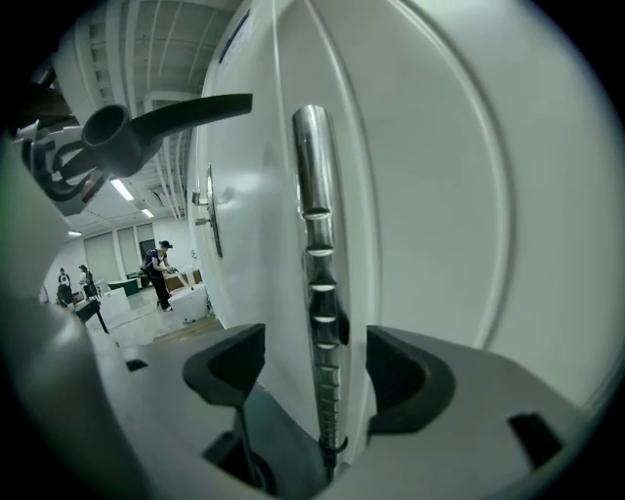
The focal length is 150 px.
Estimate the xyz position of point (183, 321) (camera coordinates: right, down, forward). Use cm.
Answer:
(-200.9, 111.2, 171.3)

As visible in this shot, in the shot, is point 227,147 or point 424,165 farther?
point 227,147

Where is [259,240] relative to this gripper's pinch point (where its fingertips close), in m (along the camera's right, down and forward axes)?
(-0.076, -0.068, 0.114)

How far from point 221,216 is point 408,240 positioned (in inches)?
17.33

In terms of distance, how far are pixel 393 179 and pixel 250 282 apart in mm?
303

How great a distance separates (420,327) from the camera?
83mm

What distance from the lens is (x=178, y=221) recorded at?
383.3 cm

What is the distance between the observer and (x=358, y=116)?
0.078 meters

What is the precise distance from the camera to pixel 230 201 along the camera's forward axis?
28.8 centimetres

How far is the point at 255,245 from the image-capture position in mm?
234

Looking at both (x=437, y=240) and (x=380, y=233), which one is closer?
(x=437, y=240)

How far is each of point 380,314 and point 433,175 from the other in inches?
4.06

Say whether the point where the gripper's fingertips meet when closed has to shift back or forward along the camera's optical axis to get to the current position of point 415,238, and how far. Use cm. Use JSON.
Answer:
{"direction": "back", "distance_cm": 3.0}

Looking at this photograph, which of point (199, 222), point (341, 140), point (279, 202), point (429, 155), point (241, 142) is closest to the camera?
point (429, 155)

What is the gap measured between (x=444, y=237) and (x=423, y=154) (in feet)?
0.153

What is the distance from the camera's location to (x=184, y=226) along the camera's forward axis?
12.658ft

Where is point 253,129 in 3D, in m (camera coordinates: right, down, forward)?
(-0.088, -0.179, 0.174)

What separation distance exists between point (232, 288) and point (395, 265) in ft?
1.589

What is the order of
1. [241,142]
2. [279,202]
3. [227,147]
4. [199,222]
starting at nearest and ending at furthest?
[279,202] < [241,142] < [227,147] < [199,222]

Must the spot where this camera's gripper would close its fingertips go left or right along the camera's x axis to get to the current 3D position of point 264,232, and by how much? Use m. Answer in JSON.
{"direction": "left", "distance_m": 0.062}

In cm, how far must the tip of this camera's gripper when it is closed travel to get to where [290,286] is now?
8.3

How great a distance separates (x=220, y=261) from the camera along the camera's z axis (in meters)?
0.489

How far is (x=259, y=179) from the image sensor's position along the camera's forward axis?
18.5 cm

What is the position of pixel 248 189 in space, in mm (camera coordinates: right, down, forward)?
(-102, -96, 214)

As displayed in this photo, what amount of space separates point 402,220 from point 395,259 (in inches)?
1.03

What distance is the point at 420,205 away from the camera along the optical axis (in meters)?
0.070

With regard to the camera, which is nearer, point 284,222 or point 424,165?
point 424,165
